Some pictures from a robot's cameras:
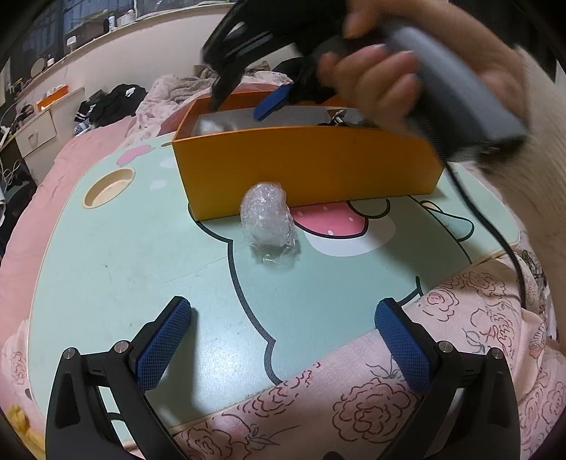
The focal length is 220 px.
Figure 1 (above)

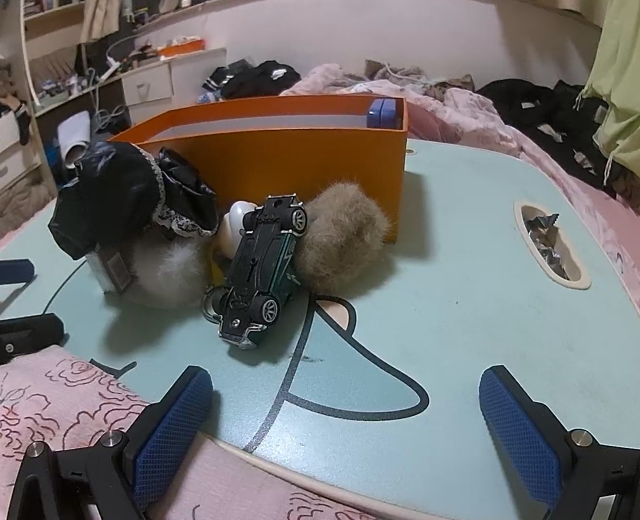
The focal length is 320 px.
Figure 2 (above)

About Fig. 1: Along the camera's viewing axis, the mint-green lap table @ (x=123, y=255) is 13.1 centimetres out.
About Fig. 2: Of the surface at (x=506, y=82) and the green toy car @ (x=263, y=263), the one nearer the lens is the green toy car @ (x=263, y=263).
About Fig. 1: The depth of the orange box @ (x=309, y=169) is 15.0 centimetres.
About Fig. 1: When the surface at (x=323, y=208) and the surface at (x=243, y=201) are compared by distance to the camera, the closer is the surface at (x=243, y=201).
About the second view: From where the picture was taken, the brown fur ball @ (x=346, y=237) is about 14.0 centimetres away.
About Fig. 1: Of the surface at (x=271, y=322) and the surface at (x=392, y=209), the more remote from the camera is the surface at (x=392, y=209).
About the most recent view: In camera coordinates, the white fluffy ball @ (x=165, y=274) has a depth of 13.9 centimetres.
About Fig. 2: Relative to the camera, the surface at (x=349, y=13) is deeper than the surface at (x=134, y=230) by 95.9 centimetres.
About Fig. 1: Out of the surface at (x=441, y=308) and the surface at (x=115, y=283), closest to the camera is the surface at (x=441, y=308).
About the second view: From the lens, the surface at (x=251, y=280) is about 13.2 centimetres away.
